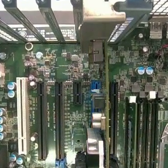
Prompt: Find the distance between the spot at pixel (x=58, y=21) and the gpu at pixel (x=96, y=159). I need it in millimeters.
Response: 103 millimeters

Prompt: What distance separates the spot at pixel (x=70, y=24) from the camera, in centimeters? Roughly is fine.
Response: 16 centimeters

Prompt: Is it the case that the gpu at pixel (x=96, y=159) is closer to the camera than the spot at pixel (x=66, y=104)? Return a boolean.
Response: true

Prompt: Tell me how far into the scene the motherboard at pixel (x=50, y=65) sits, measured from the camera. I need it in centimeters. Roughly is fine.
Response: 23 centimeters

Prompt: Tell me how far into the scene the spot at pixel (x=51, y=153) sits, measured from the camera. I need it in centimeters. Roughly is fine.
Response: 23 centimeters

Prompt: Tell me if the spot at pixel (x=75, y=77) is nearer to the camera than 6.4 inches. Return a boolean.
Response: false

